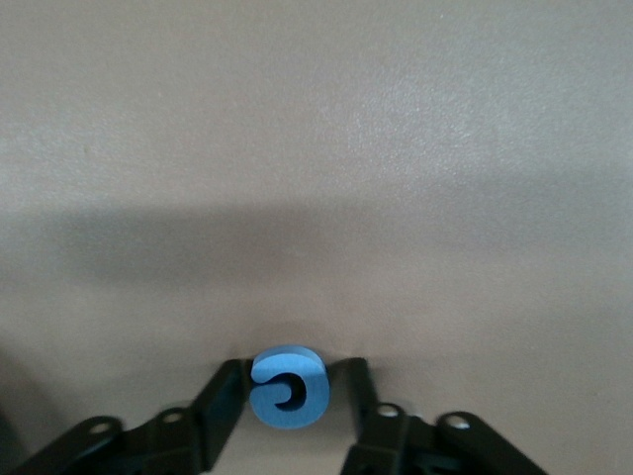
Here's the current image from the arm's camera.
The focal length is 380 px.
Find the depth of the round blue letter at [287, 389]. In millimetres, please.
148 millimetres, roughly.
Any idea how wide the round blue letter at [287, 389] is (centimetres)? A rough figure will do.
About 3 centimetres, judging by the image.
